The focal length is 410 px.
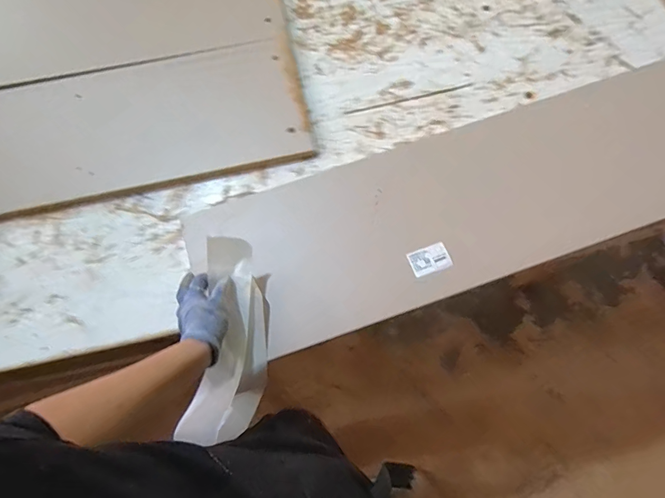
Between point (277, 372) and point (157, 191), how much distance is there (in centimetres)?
74.1

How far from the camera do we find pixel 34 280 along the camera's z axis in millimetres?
660

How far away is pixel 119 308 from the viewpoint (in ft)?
2.06

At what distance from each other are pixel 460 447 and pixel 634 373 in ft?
1.85

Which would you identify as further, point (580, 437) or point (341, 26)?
point (580, 437)

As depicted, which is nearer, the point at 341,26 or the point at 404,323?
the point at 341,26

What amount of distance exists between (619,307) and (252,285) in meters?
1.24

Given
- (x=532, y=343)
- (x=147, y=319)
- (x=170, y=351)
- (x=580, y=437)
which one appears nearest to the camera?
(x=170, y=351)

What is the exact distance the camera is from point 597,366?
1227 mm

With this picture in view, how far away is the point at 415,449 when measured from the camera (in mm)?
1188

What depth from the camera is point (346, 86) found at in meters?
0.75

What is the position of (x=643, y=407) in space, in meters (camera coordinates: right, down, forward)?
(0.884, 0.452, 1.169)

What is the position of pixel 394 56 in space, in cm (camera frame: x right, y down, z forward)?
(11.7, -36.4, 77.6)

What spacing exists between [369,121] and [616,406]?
1107 mm

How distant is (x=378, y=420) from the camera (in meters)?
1.24

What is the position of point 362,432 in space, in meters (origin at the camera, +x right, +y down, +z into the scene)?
(0.088, 0.548, 1.226)

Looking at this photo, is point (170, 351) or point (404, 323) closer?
point (170, 351)

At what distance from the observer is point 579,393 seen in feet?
3.95

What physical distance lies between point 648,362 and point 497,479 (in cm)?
57.6

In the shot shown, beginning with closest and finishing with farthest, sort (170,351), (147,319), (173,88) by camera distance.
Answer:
(170,351) < (147,319) < (173,88)

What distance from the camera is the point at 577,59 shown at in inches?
29.38

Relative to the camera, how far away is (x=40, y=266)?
0.67 meters

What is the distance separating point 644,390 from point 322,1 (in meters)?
1.34
